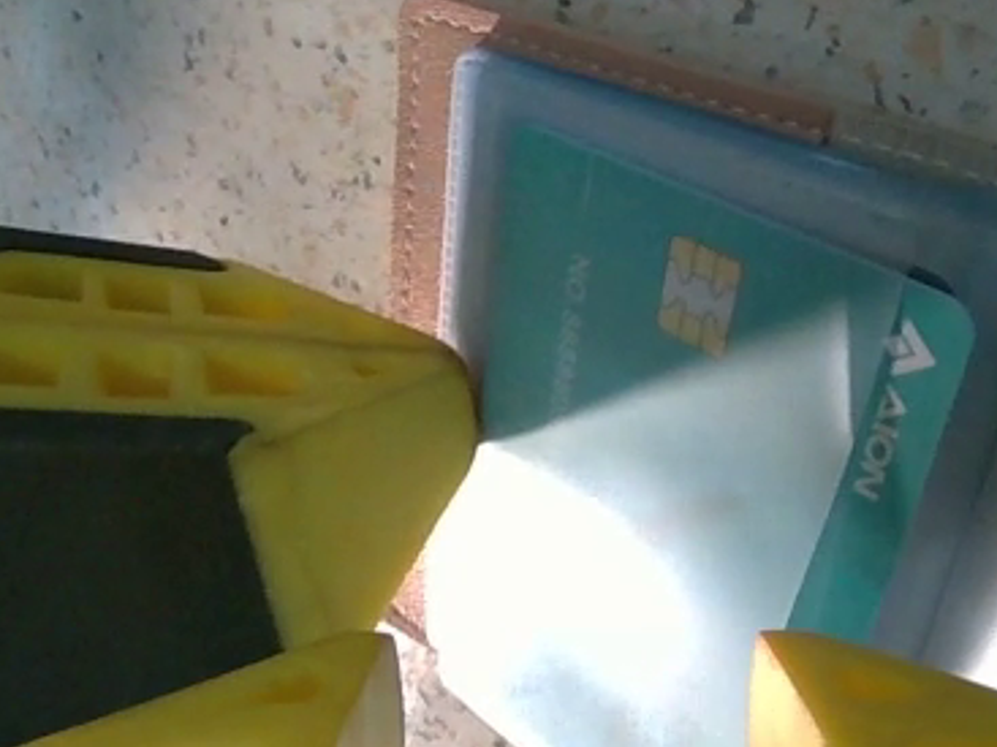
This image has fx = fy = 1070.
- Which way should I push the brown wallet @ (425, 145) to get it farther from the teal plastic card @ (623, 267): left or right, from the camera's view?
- left
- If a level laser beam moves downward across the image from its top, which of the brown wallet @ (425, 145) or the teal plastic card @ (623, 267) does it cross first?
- the brown wallet
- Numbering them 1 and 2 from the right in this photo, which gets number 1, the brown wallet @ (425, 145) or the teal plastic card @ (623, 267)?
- the teal plastic card
